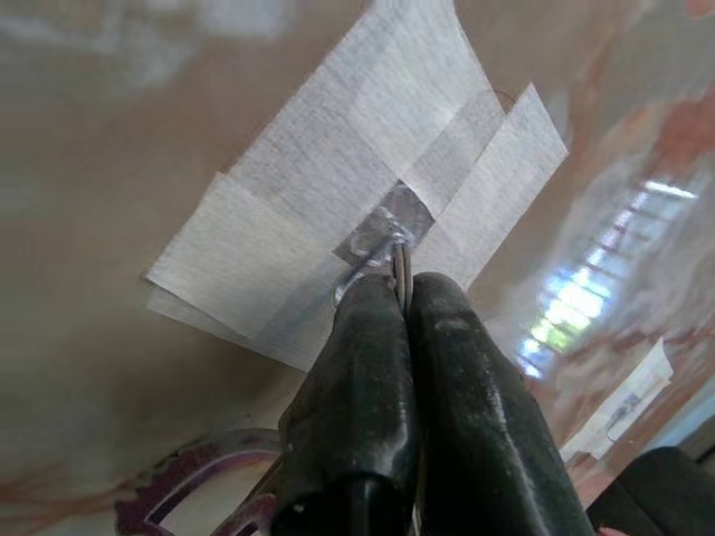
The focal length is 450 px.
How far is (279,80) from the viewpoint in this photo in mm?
91

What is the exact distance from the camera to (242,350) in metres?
0.119

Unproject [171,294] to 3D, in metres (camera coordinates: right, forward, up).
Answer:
(-0.042, 0.101, -0.008)

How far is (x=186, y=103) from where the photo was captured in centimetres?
8.4

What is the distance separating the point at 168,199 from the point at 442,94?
0.230 feet

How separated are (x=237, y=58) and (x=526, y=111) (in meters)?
0.087

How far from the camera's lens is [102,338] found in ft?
0.321

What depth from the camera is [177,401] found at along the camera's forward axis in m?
0.117

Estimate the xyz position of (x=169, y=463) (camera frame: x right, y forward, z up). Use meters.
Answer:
(-0.053, 0.126, -0.058)

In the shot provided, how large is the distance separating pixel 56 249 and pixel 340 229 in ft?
0.203

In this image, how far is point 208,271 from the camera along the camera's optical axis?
0.338 ft

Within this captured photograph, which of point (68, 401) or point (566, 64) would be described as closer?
point (68, 401)

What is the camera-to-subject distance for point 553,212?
0.551 ft

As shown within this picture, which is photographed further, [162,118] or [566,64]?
[566,64]

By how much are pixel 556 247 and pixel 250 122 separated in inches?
5.53

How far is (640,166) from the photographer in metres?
0.191

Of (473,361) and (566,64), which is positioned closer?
(473,361)
